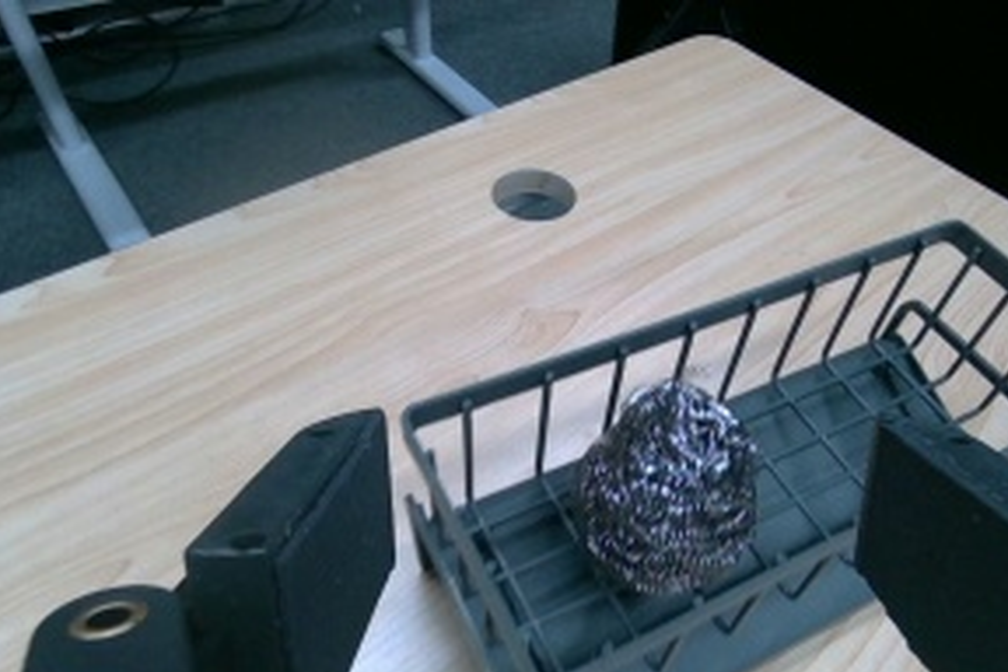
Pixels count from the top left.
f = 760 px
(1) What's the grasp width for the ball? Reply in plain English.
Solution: My estimate is 60 mm.
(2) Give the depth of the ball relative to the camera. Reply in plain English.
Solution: Approximately 211 mm.
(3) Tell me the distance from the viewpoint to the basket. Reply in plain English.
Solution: Approximately 265 mm.
